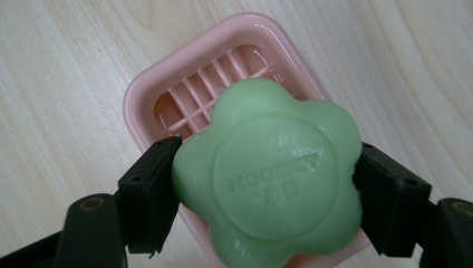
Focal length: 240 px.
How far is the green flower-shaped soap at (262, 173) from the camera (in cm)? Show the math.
Real size ~ 4.9 cm
Opposite edges: (172, 173), (353, 173)
Size in the image = 353 - 172 = 181 px
Depth = focal length * real size / size in the image = 240 * 4.9 / 181 = 6.5 cm
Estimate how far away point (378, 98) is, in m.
0.139
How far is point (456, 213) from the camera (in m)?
0.057
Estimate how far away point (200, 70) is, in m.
0.123
